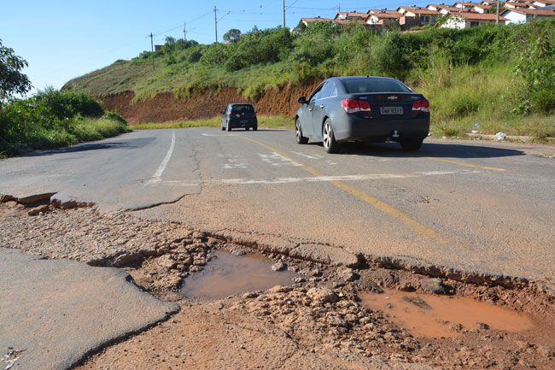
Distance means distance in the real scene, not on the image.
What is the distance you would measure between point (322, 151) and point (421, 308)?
8047mm

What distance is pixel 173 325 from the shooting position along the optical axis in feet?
9.03

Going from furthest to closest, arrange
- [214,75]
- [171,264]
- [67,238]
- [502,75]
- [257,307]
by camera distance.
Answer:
[214,75] → [502,75] → [67,238] → [171,264] → [257,307]

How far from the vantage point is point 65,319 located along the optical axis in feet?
9.37

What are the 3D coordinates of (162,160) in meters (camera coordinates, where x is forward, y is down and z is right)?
(11.00, -0.56, -2.58)

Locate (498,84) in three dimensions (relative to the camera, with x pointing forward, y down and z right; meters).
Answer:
(18.28, -3.77, 8.25)

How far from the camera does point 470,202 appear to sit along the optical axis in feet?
17.8

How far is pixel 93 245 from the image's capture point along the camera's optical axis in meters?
4.29

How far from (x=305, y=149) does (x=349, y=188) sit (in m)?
5.21

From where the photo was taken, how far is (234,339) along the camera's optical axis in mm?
2564

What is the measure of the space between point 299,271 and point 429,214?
1.90 metres

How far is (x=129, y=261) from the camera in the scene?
3.99 meters

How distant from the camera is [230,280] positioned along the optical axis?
3578mm

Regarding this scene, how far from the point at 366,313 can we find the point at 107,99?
78.6m

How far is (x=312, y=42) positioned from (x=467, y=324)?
4128 cm

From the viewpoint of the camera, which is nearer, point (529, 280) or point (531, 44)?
point (529, 280)

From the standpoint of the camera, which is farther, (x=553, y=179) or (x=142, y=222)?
(x=553, y=179)

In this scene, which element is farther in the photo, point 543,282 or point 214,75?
point 214,75

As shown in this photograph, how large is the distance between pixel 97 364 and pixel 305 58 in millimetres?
40262

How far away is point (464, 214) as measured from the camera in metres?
4.93

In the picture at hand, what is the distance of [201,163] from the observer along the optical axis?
987 cm

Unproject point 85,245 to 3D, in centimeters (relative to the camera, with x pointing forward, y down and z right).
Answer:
(430, 53, -169)

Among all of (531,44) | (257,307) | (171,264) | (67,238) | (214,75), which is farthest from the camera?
(214,75)
